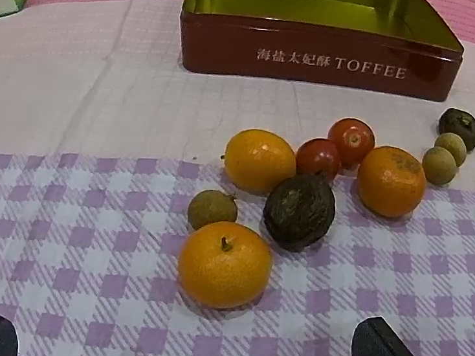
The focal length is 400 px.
**Looking at the picture, what's the actual width of the orange at (222, 261) (meters)? Number only.**
0.041

